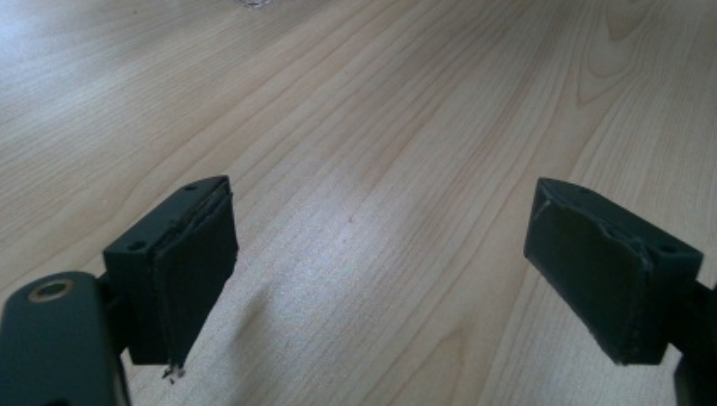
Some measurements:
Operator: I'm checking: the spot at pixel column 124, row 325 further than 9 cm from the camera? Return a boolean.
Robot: False
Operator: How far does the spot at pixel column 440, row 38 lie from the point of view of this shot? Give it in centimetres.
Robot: 20.9 cm from the camera.
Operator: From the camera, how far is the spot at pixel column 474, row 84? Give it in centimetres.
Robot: I'd say 19.0 cm.
